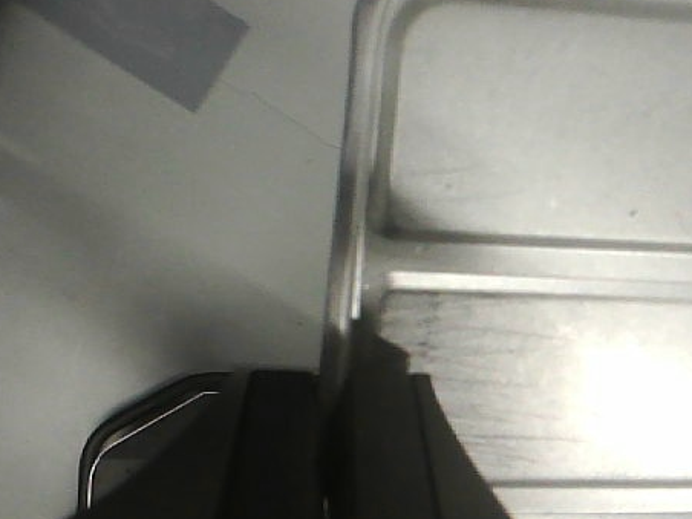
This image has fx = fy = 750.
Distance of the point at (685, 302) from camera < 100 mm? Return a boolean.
false
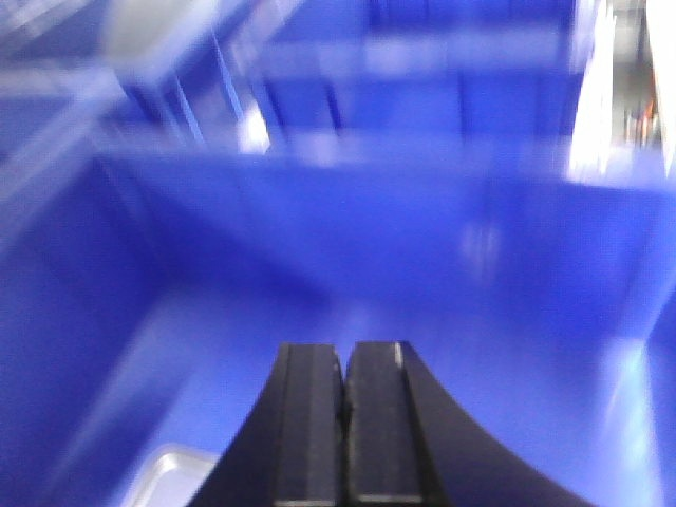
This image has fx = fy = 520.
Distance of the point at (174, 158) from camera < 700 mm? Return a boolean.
true
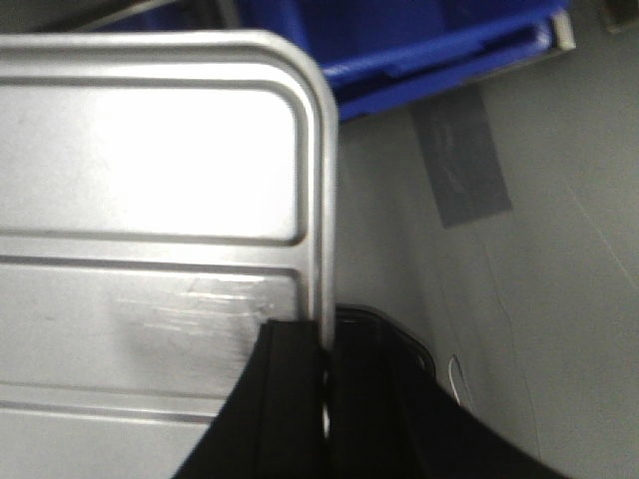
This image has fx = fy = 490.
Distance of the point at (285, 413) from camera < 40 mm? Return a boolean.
false
